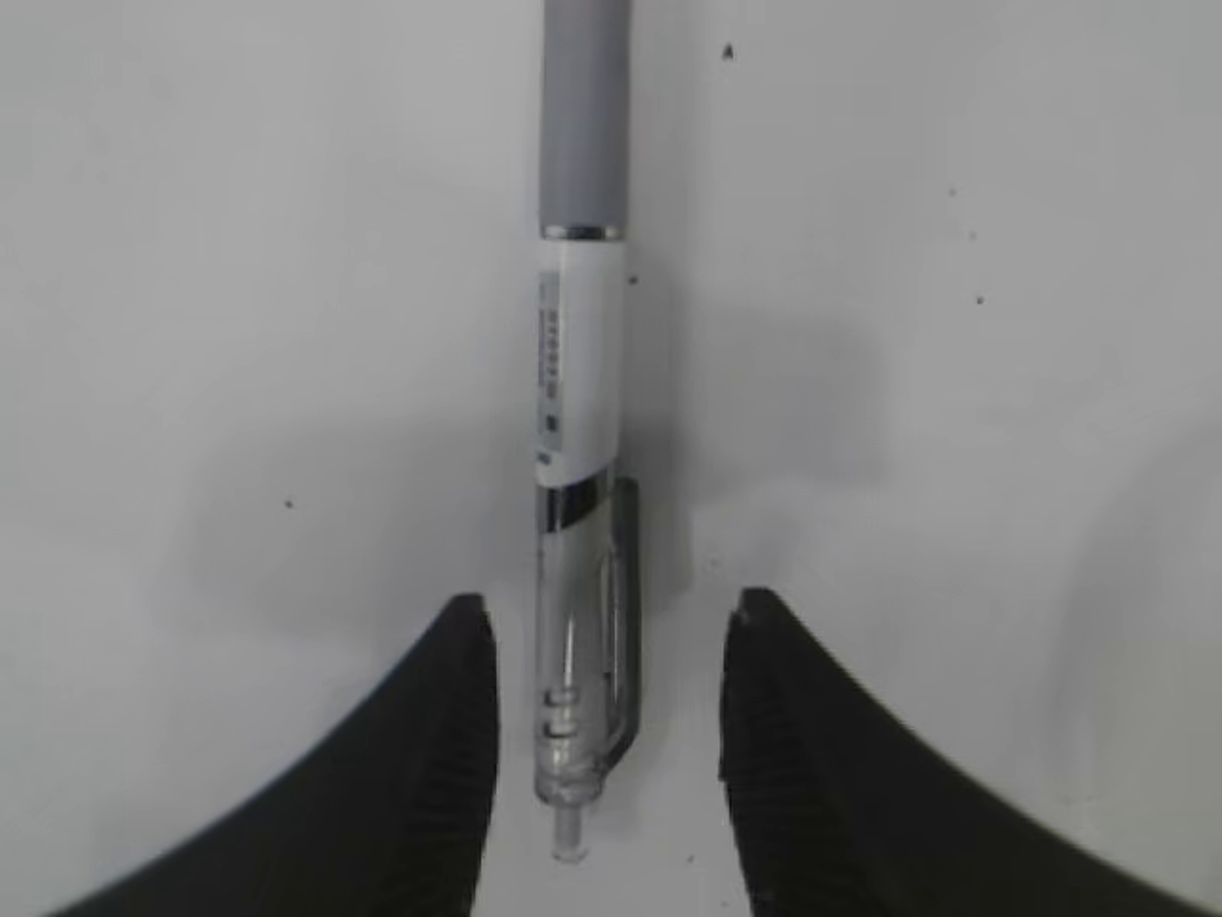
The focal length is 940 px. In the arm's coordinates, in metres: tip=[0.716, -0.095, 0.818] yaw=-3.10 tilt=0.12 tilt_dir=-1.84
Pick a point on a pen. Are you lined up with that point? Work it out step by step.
Pen: pixel (577, 480)
Going straight down, the gripper lands at: (600, 576)
Gap right in the image ≈ -0.003 m
Gap up in the image ≈ 0.014 m
Image right, in the arm's axes = (cos(yaw), sin(yaw)) = (cos(-3.10), sin(-3.10)) = (-0.999, -0.042)
Image up, in the arm's axes = (-sin(yaw), cos(yaw)) = (0.042, -0.999)
Move = gap right × image right + gap up × image up = -0.003 × (-0.999, -0.042) + 0.014 × (0.042, -0.999) = (0.004, -0.014) m
New position = tip + move = (0.716, -0.095) + (0.004, -0.014) = (0.720, -0.109) m
Distance to move = √(0.004² + (-0.014)²) = 0.015 m
Lined up (within 0.02 m)? 0.015 < 0.02, so yes
